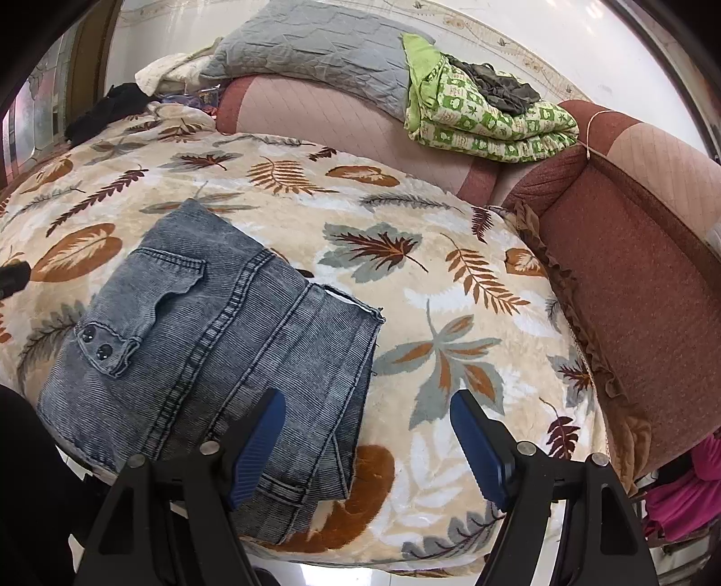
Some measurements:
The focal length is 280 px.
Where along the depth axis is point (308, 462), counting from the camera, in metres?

Depth: 0.147 metres.

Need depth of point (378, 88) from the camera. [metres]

It's roughly 0.480 metres from the lens.

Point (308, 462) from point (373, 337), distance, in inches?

Just about 4.2 inches.

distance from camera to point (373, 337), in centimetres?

Depth: 21.5 centimetres.

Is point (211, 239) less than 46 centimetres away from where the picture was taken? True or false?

True.

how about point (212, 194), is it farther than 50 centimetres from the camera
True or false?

False.

